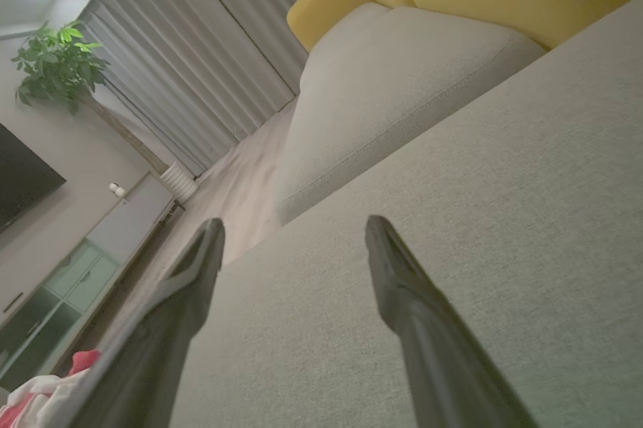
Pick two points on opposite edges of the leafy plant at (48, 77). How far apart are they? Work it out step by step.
Physical size ≈ 81.7 cm
Opposite edges: (23, 103), (86, 39)
Size in the image = √((86 − 23)² + (103 − 39)²) = 90 px
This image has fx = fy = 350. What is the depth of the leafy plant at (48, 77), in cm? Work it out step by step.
Depth = focal length × physical size / size in the image = 350 × 81.7 / 90 = 317.7 cm
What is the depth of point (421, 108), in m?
0.591
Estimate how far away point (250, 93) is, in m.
3.904
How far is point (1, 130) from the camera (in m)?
2.587
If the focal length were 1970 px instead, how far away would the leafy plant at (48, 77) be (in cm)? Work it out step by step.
Depth = focal length × physical size / size in the image = 1970 × 81.7 / 90 = 1788.3 cm
